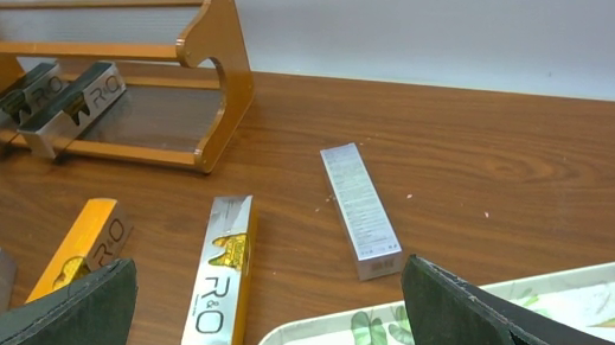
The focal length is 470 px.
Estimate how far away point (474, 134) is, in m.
0.592
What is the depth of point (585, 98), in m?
0.601
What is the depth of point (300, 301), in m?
0.475
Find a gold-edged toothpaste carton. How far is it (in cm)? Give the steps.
Position in the image: (213, 328)
Edges: (196, 277), (249, 283)
Size in pixels = √((249 − 196)² + (283 − 277)²) = 53 px
Real size ≈ 5.3 cm
Distance from the camera = focal length × real size / size in pixels = 470 × 5.3 / 53 = 47.0 cm
